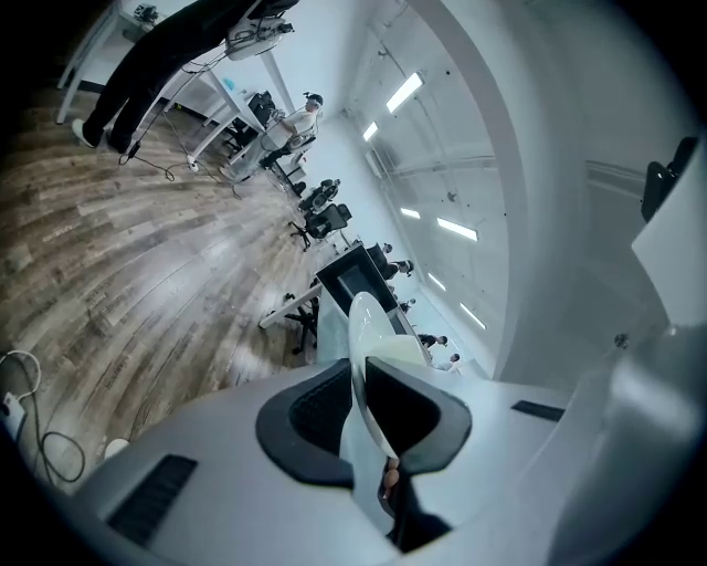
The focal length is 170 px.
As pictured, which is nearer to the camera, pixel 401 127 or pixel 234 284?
pixel 234 284

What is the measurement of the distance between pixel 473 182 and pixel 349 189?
3.430m

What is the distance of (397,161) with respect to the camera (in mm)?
4309

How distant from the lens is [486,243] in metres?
3.098

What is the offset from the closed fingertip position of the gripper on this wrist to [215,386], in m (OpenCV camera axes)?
(-0.750, 0.525, 0.524)

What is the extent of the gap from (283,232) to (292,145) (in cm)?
137.2

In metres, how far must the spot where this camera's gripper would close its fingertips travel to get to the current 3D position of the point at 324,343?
0.551

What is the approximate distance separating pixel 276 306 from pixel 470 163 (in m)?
3.679

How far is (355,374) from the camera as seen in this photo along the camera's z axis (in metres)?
0.102

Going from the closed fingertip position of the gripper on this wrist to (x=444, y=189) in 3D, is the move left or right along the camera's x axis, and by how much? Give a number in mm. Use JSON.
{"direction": "right", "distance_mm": 2081}

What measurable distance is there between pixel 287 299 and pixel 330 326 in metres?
1.273

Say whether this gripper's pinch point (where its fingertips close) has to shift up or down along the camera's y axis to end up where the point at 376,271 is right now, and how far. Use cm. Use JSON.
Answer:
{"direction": "up", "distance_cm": 8.1}

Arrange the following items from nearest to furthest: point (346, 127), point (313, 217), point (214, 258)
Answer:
point (214, 258)
point (313, 217)
point (346, 127)

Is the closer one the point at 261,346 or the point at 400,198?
the point at 261,346

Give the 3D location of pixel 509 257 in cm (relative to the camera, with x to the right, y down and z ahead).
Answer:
(145.1, -19.3, 123.9)

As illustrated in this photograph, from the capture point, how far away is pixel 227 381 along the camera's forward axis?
2.324ft

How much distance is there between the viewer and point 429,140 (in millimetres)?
2718

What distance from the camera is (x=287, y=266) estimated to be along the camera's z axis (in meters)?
2.187

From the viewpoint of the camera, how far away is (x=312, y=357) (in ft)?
4.996

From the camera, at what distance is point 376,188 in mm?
4917

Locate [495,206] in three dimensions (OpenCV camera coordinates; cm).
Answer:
(253.9, -130.2, 237.7)

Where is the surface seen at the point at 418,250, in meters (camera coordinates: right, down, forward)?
(2.086, -0.914, 5.372)

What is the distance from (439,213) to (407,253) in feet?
5.553

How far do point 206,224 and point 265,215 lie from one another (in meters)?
1.342

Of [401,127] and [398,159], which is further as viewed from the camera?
[398,159]

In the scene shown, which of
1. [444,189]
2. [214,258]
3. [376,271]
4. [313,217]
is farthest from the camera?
[444,189]

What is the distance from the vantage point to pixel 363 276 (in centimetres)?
74.0
